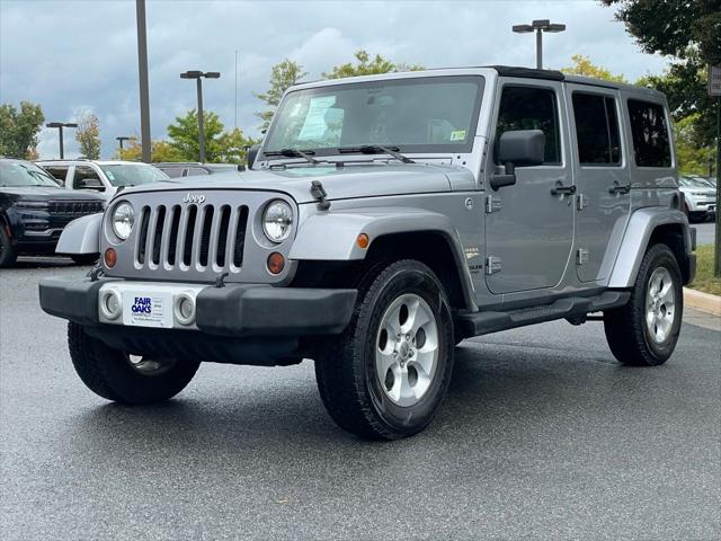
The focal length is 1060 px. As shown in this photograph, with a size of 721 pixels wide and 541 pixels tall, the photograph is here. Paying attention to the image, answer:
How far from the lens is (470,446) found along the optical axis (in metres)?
5.28

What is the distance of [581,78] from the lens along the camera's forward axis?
24.0 feet

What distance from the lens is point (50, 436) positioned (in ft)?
18.1

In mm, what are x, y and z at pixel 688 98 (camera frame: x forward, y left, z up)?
(13656, -4236, 2216)

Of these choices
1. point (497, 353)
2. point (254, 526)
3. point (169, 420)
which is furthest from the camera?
point (497, 353)

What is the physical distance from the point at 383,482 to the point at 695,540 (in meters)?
1.34

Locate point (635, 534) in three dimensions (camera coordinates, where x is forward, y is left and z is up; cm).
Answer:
(395, -103, -99)

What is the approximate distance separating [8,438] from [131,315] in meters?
1.04

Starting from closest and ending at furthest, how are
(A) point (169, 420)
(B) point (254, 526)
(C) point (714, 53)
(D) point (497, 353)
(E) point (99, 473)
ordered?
1. (B) point (254, 526)
2. (E) point (99, 473)
3. (A) point (169, 420)
4. (D) point (497, 353)
5. (C) point (714, 53)

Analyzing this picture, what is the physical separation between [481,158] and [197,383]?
2460 mm

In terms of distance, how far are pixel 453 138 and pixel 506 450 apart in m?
1.90

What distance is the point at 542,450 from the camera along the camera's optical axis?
5215mm

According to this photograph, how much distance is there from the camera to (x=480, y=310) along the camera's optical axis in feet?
19.7

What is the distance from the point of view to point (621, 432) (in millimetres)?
5602

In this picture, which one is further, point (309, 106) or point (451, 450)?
point (309, 106)

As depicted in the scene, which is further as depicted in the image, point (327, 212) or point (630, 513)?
point (327, 212)

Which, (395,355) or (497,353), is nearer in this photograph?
(395,355)

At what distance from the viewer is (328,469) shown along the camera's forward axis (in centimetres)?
485

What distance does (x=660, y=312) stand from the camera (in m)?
7.79

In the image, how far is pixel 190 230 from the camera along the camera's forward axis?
5.27m

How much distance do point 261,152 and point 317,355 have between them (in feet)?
7.17

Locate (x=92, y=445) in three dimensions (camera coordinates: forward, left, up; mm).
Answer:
(5320, 1345, -880)

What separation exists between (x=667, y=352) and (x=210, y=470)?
415 centimetres
